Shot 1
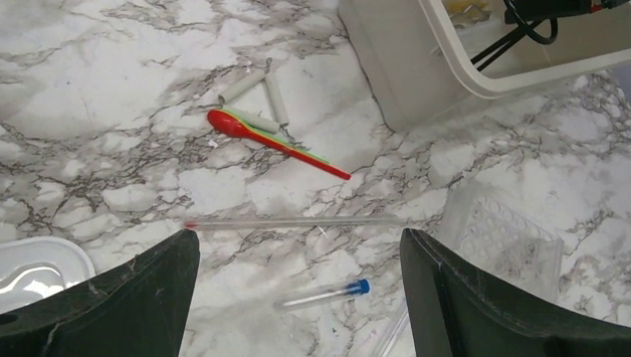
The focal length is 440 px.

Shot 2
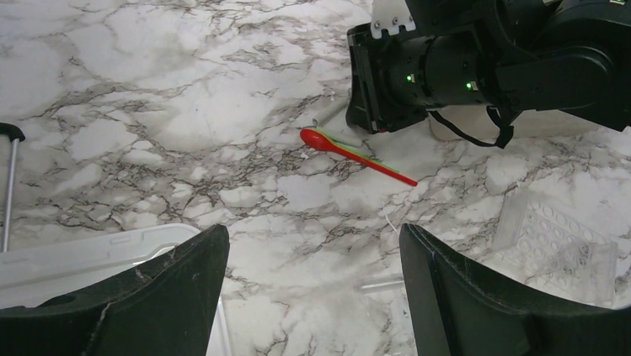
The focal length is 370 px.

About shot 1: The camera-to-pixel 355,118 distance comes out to 45.6 cm.
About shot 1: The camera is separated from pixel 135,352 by 9.5 cm.
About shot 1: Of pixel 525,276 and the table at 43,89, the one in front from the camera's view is the table at 43,89.
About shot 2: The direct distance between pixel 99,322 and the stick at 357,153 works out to 36.4 cm.
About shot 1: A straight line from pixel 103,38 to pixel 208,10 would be 10.3 cm long.
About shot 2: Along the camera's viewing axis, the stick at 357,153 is 41.5 cm out.
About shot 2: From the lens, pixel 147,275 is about 9.1 cm away.
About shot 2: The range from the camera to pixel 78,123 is 36.8 cm.
